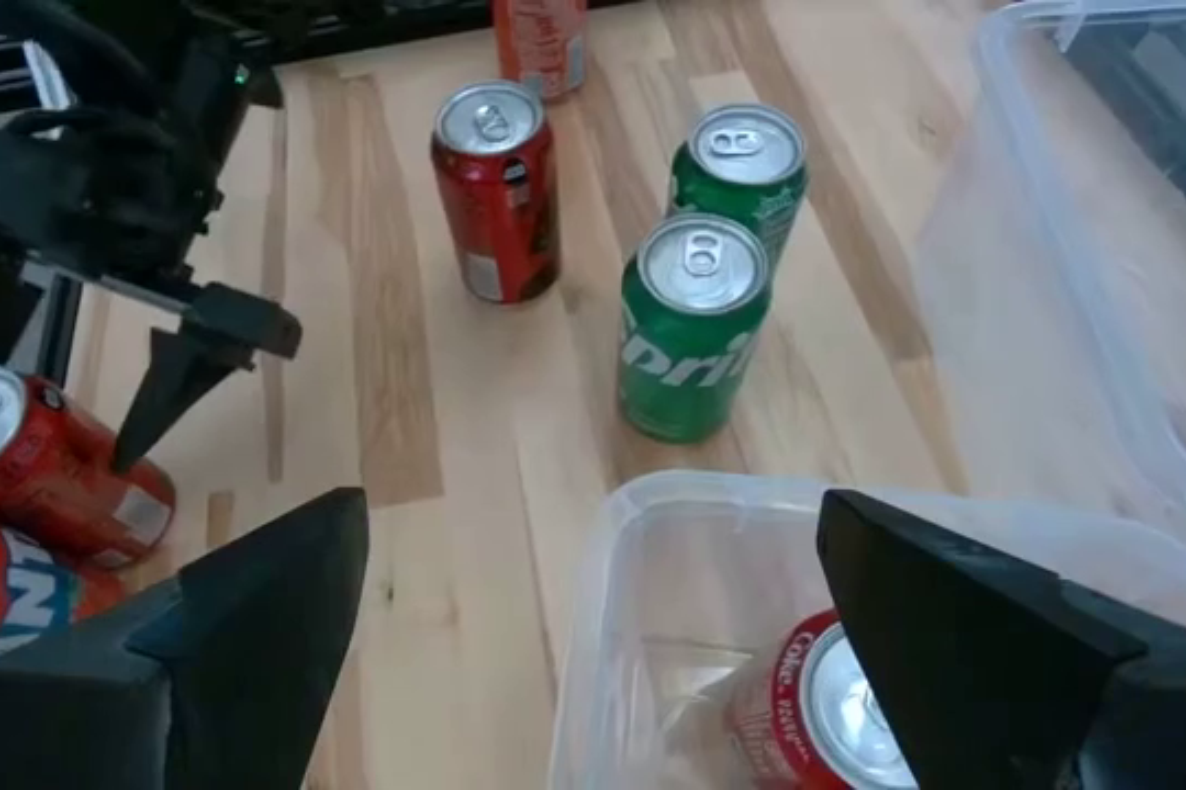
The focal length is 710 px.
Query: Tap the red can seen at (495, 141) on its left side, camera view. Does the red can seen at (495, 141) end up farther or closer, relative to the carried can seen at (807, 723)?
Options: farther | closer
Result: closer
Query: If objects are stored in an array ordered by image column, with index 0 at the left, which gets the last index: the red can seen at (495, 141) or the green can seen at (699, 266)?
Options: the red can | the green can
Result: the green can
Query: From the middle of the image, which direction, right or left, should a sideways sweep go so that it meets the carried can seen at (807, 723) on its way to the border?
Options: left | right
Result: right
Query: Considering only the carried can seen at (807, 723) and the red can seen at (495, 141), is the red can seen at (495, 141) in the foreground or the background?
Options: the background | the foreground
Result: the background
